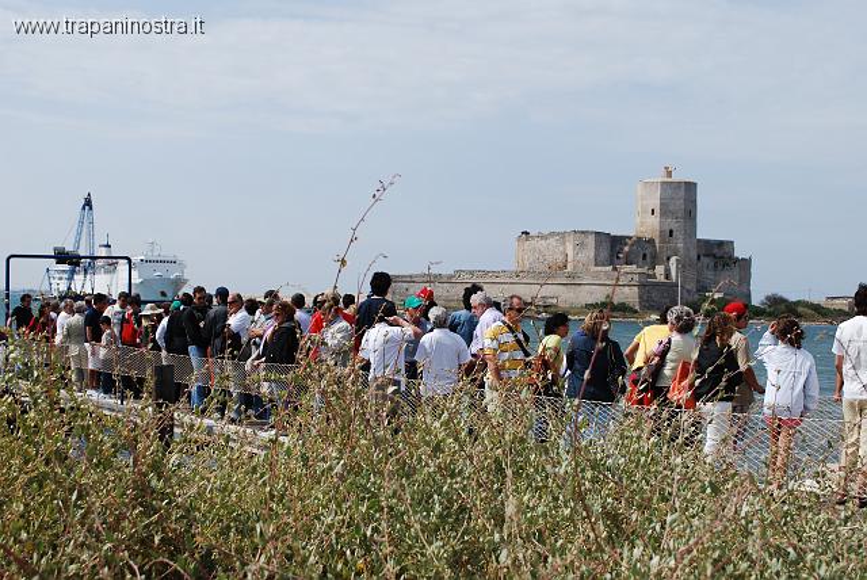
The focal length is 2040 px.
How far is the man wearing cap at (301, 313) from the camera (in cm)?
1815.2
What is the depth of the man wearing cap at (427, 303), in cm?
1431.3
